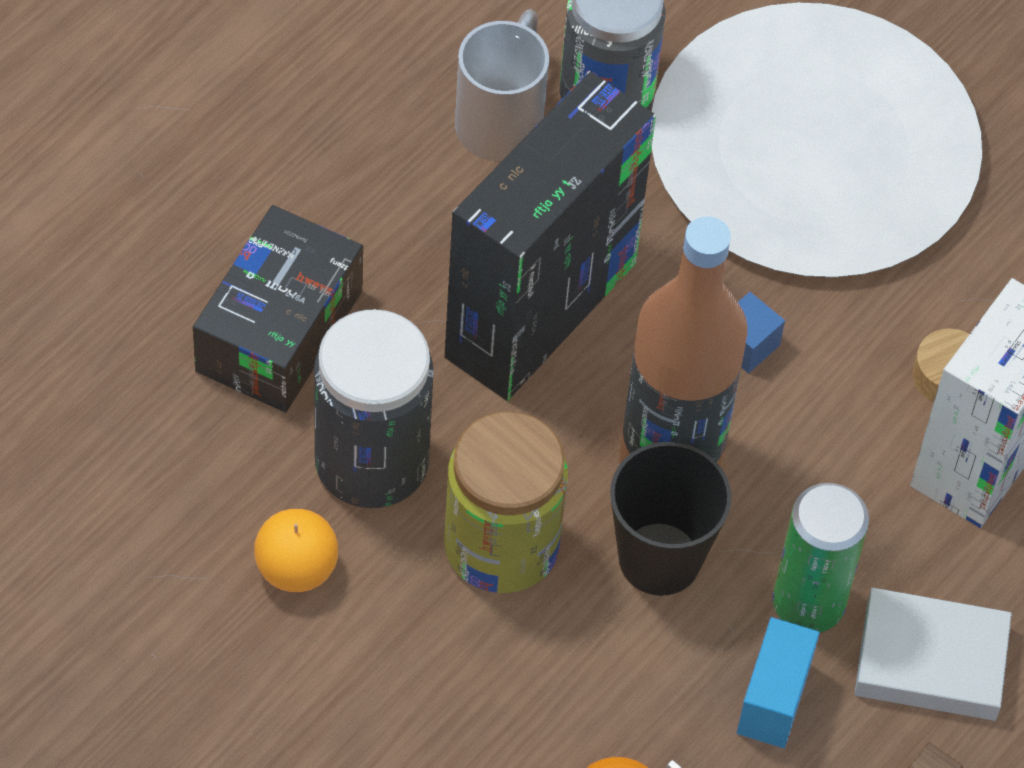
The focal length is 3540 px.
Query: Camera distance of the box at pixel (277, 308) (centimetres)? No need to be exact. Digits only.
Result: 258
Query: what depth is the jar at pixel (373, 409) at
Use centimetres. No need to be exact. Digits only.
Result: 245
Query: what depth is the spot at (753, 42) at
Use centimetres. No need to be exact. Digits only.
Result: 279
